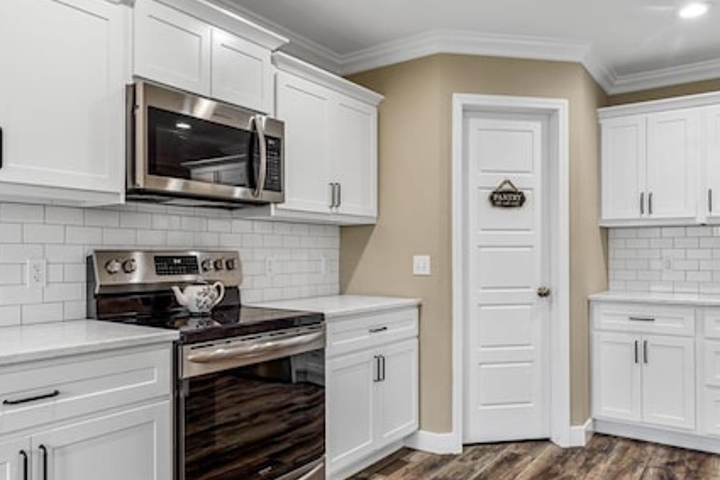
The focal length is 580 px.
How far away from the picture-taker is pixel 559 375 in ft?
12.0

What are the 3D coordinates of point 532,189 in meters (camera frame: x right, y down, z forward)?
(1.13, -0.33, 3.76)

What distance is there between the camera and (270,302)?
3.39m

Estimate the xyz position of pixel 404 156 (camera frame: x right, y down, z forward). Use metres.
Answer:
(0.29, -0.53, 3.73)

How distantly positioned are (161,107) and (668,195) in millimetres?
3288

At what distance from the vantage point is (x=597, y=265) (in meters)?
4.09

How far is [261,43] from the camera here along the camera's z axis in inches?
114

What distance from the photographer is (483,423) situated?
365 centimetres

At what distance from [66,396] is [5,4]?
130 centimetres

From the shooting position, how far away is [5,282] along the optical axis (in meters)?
2.25

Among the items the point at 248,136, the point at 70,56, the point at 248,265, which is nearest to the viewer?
the point at 70,56

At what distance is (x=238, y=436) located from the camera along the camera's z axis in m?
2.25

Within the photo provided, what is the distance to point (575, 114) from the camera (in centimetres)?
376

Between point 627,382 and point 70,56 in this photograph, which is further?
point 627,382

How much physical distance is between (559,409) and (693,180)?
5.78 feet

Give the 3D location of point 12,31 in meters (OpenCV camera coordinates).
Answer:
(-1.16, -0.70, 2.00)

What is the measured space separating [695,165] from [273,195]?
9.27ft

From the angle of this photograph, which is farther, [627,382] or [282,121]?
[627,382]

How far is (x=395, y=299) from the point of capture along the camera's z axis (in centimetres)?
363

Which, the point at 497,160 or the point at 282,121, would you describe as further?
the point at 497,160

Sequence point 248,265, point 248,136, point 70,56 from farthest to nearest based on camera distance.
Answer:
point 248,265 > point 248,136 > point 70,56

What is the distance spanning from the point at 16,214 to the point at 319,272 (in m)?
1.89

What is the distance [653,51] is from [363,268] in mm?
2411
